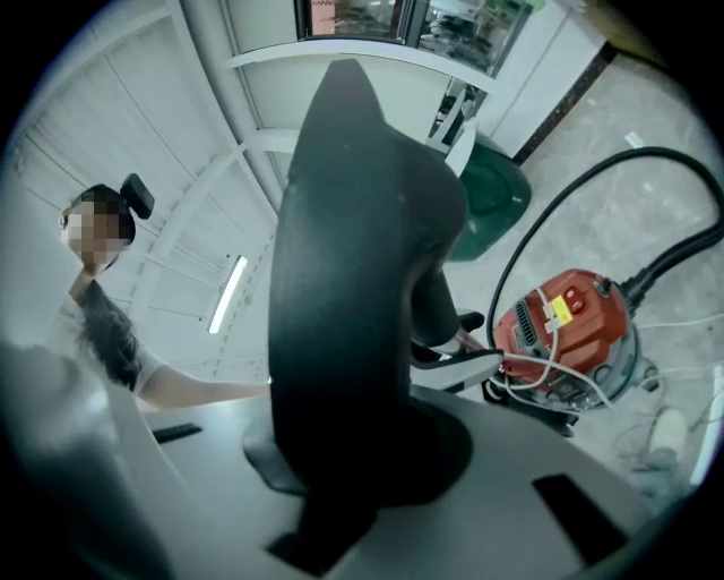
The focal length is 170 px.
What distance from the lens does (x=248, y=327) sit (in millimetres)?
3129

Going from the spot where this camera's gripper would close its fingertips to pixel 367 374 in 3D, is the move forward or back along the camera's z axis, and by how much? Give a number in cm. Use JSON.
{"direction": "back", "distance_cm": 3.3}

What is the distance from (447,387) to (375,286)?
0.125 metres

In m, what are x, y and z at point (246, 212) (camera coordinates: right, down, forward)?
(-1.744, -1.160, 2.113)

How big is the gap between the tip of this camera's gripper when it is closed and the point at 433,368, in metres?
0.085

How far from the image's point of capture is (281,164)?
1.810 meters

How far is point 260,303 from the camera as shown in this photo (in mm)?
3359

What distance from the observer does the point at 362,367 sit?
0.241 feet

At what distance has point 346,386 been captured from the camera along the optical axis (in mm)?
73

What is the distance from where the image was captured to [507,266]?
0.850 metres

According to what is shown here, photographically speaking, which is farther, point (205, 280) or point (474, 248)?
point (205, 280)

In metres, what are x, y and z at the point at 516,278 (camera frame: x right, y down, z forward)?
(0.853, -0.069, 0.764)

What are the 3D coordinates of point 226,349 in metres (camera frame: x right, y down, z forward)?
(-2.526, 1.089, 2.567)

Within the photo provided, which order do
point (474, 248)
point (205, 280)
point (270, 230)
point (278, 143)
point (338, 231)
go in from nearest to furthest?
1. point (338, 231)
2. point (474, 248)
3. point (278, 143)
4. point (205, 280)
5. point (270, 230)

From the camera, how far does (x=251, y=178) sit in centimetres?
175.1

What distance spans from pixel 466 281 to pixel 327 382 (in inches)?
59.24

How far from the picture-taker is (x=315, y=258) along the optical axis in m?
0.076

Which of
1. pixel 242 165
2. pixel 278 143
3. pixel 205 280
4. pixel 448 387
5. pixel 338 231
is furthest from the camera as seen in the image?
pixel 205 280

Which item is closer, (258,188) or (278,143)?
(278,143)

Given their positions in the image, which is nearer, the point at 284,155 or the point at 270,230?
the point at 284,155

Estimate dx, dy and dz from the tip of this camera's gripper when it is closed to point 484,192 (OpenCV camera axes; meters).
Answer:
(0.701, -0.617, 0.670)

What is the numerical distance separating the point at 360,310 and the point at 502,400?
0.506m

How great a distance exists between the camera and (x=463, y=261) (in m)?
1.330

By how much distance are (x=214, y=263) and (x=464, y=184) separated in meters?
2.818

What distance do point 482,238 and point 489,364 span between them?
49.24 inches

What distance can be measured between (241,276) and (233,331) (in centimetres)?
104.9

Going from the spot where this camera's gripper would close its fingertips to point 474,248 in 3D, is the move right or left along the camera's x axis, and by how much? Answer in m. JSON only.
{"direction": "right", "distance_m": 0.850}
